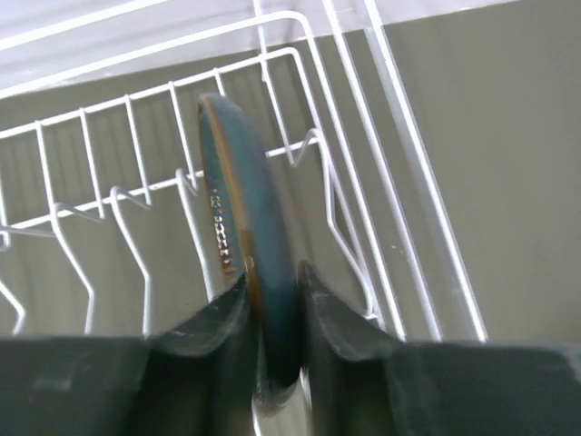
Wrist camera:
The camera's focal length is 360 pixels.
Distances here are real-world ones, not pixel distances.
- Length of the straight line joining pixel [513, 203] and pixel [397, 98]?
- 10 cm
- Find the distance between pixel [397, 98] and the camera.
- 24 cm
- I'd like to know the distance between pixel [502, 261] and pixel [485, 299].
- 3 cm
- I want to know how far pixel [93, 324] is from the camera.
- 23 cm
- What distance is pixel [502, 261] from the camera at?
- 23 cm
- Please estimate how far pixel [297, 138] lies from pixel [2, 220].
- 21 cm
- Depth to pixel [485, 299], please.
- 22 cm
